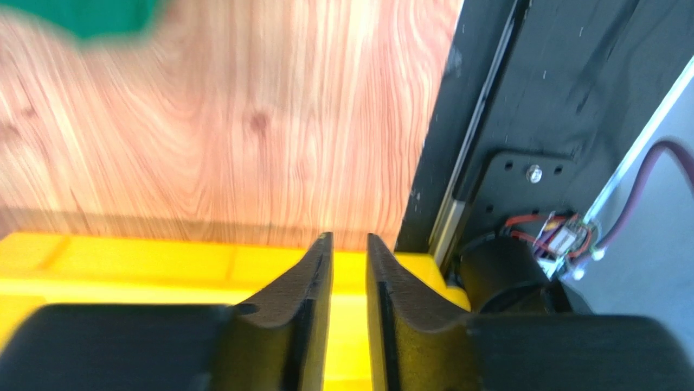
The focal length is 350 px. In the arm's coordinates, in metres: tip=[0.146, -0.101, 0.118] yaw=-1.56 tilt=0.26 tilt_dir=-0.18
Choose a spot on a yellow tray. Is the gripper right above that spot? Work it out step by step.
Yellow tray: at (58, 267)
Where the gripper would land: (343, 129)
Offset right in the image ≈ -0.201 m
Offset up in the image ≈ -0.080 m
Image right, in the arm's axes = (cos(yaw), sin(yaw)) = (cos(-1.56), sin(-1.56)) = (0.011, -1.000)
Image up, in the arm's axes = (-sin(yaw), cos(yaw)) = (1.000, 0.011)
Move = offset right × image right + offset up × image up = -0.201 × (0.011, -1.000) + (-0.080) × (1.000, 0.011) = (-0.082, 0.200) m
Target = tip + move = (0.146, -0.101) + (-0.082, 0.200) = (0.064, 0.099) m
Distance to move = √((-0.082)² + 0.200²) = 0.216 m
Lined up (within 0.02 m)? 0.216 ≥ 0.02, so no
